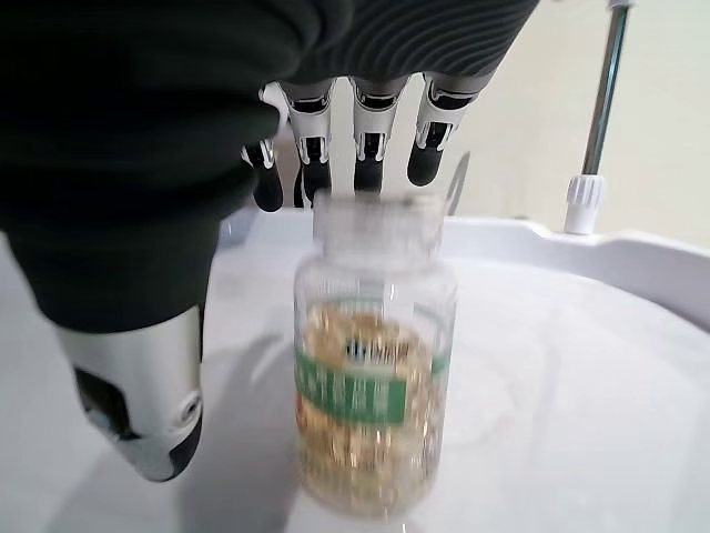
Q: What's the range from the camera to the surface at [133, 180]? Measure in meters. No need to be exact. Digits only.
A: 0.04
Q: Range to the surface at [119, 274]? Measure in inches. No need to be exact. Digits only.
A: 2
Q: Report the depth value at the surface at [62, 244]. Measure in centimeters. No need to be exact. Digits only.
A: 4
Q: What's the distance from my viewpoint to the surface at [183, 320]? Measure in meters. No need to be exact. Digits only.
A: 0.05
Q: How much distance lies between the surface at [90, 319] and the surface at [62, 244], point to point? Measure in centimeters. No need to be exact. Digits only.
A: 1
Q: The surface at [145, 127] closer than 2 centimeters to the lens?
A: no
